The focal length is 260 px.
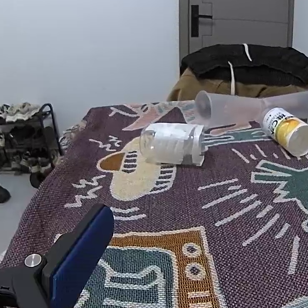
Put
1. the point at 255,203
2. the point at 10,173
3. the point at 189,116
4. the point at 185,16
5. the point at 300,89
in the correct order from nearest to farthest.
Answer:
the point at 255,203 < the point at 189,116 < the point at 300,89 < the point at 185,16 < the point at 10,173

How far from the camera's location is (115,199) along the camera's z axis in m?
0.37

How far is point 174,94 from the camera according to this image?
86.2 cm

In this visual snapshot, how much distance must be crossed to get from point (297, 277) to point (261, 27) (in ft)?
6.21

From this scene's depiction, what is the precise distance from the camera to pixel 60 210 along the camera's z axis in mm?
339

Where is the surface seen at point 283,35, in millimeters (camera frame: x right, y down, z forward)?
(970, -918, 1647)

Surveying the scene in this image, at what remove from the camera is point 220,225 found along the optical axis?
0.971ft

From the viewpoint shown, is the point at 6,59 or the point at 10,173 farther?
the point at 10,173

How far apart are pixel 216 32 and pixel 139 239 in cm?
174.2

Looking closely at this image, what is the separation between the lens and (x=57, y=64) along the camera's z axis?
5.862ft

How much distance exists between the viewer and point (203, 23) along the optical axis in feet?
5.37

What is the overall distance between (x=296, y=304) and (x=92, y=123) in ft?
1.77

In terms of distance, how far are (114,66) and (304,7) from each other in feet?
4.80

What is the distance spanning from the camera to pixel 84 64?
1795mm

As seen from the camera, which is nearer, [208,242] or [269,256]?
[269,256]

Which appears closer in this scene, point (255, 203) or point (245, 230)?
point (245, 230)

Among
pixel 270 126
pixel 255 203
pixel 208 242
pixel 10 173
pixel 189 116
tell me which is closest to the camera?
pixel 208 242

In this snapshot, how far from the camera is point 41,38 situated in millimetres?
1694

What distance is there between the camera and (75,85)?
1.86 meters

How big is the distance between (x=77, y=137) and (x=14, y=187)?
5.358 feet

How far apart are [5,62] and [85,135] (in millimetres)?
1787

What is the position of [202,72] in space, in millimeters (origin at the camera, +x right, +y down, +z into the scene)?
(158, -270, 818)

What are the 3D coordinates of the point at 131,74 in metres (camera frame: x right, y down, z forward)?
(-0.185, -0.573, 1.834)
